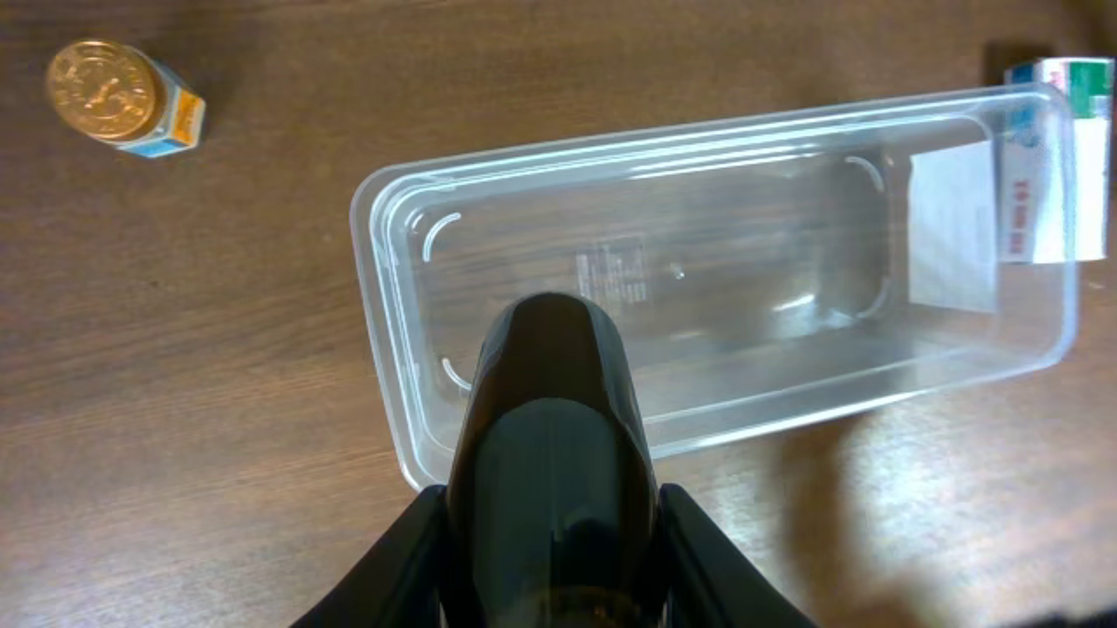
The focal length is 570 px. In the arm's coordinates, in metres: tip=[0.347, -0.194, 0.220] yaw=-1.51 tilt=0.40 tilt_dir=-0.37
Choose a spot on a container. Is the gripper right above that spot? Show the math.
Container: at (781, 243)
Spot straight below the gripper: (555, 516)
Gap right in the picture ≈ 0.178 m
Gap up in the picture ≈ 0.055 m
Picture right, in the arm's axes = (cos(yaw), sin(yaw)) = (cos(-1.51), sin(-1.51)) = (0.061, -0.998)
Picture up, in the arm's axes = (-sin(yaw), cos(yaw)) = (0.998, 0.061)
Move = gap right · picture right + gap up · picture up = 0.178 · (0.061, -0.998) + 0.055 · (0.998, 0.061) = (0.066, -0.174) m
Goal = tip + move = (0.347, -0.194) + (0.066, -0.174) = (0.413, -0.368) m
Length of the move = √(0.066² + (-0.174)²) = 0.186 m
Lined up (within 0.02 m)? 0.186 ≥ 0.02, so no
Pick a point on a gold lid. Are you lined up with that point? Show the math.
Gold lid: at (107, 88)
Spot straight below the gripper: (555, 516)
Gap right in the picture ≈ -0.156 m
Gap up in the picture ≈ 0.113 m
Picture right, in the arm's axes = (cos(yaw), sin(yaw)) = (cos(-1.51), sin(-1.51)) = (0.061, -0.998)
Picture up, in the arm's axes = (-sin(yaw), cos(yaw)) = (0.998, 0.061)
Move = gap right · picture right + gap up · picture up = -0.156 · (0.061, -0.998) + 0.113 · (0.998, 0.061) = (0.103, 0.163) m
Goal = tip + move = (0.347, -0.194) + (0.103, 0.163) = (0.450, -0.031) m
Length of the move = √(0.103² + 0.163²) = 0.193 m
Lined up (within 0.02 m)? 0.193 ≥ 0.02, so no
